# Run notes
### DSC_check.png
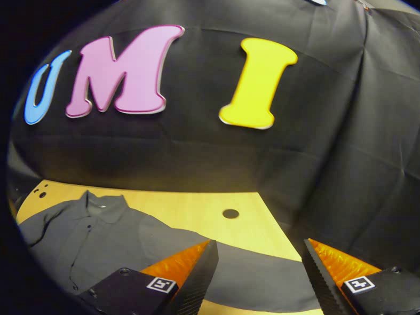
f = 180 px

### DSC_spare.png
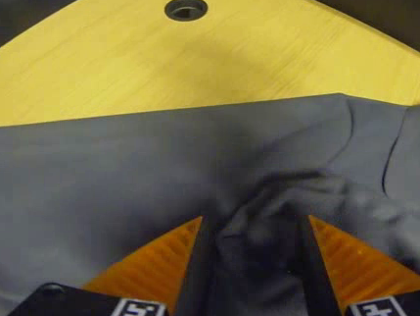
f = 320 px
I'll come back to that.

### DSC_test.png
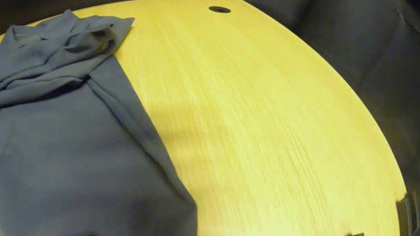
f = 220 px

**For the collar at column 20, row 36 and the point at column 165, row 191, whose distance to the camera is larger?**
The collar at column 20, row 36

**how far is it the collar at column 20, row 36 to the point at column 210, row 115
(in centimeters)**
52.2cm

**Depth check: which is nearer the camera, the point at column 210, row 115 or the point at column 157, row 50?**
The point at column 210, row 115

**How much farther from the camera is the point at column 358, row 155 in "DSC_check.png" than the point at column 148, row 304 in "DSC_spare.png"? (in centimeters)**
32.6cm

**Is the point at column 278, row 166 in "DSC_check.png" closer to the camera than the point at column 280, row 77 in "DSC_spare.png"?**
Nope

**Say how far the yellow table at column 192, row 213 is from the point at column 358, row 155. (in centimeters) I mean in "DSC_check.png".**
59.4cm

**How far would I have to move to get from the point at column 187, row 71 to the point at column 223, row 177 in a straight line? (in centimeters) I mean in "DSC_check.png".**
40.2cm

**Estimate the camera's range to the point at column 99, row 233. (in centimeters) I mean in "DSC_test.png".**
13.9cm

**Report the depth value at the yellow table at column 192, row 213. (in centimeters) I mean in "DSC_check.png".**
50.2cm

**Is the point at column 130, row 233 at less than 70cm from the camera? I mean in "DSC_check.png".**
Yep

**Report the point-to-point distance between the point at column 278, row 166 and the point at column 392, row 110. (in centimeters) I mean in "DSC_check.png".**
49.3cm

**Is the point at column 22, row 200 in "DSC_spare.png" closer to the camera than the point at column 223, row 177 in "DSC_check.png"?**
Yep

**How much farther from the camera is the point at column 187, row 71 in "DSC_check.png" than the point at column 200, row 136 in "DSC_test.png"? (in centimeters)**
16.5cm

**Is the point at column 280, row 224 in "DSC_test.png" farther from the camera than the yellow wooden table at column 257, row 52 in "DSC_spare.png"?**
Nope

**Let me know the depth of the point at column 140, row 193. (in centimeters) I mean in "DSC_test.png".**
17.3cm

